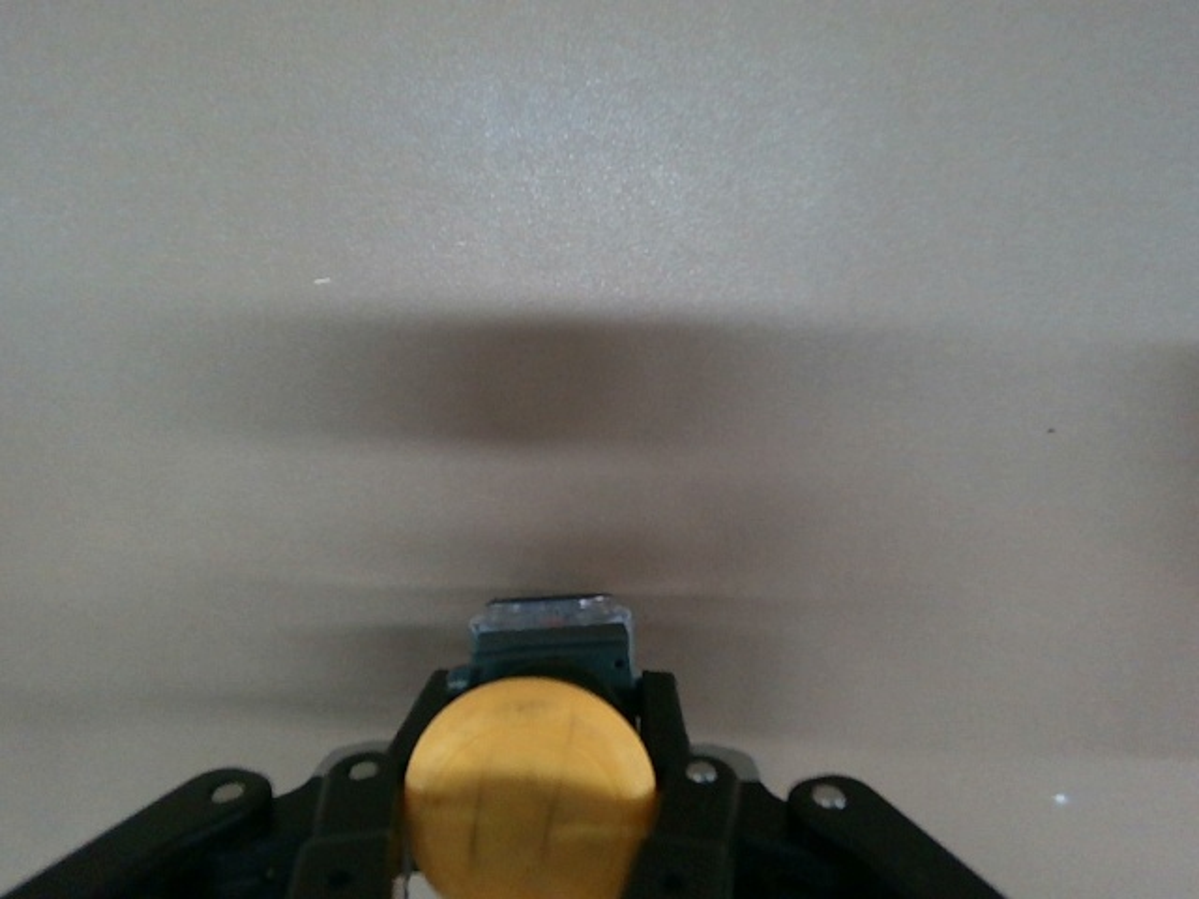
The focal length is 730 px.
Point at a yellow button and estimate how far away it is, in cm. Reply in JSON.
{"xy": [531, 800], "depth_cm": 10.2}
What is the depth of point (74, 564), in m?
0.178
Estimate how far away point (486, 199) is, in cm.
16.1
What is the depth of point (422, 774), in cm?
10.7
